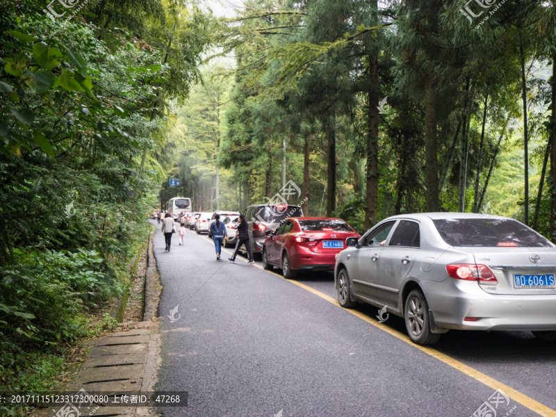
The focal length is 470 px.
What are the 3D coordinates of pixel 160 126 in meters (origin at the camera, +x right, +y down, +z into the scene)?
(-2.00, -1.39, 8.06)

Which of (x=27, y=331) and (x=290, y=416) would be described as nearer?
(x=290, y=416)

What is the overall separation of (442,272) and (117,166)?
5.13m

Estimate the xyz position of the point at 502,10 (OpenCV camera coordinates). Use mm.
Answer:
(4476, -3951, 9393)

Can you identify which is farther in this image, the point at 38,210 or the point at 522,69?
the point at 522,69

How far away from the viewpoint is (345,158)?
28566 millimetres

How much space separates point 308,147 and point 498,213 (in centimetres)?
1134

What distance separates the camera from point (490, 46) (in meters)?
9.50

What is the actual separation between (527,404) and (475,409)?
463 millimetres

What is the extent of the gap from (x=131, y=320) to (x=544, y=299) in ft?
19.3

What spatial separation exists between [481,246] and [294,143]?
1969 cm

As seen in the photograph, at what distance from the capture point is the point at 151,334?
6317mm

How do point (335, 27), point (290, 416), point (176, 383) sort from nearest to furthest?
point (290, 416)
point (176, 383)
point (335, 27)

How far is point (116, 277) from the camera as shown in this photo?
7.68m

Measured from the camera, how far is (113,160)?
735cm

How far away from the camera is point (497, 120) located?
551 inches

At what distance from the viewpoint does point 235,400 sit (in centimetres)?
401

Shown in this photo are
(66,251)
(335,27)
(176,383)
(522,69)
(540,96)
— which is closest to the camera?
(176,383)

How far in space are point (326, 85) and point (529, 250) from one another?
1357cm

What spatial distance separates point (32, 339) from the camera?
509 cm

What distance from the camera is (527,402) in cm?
389

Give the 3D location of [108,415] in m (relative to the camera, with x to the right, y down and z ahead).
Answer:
(-1.33, 1.62, 3.70)

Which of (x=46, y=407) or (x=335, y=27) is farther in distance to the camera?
(x=335, y=27)
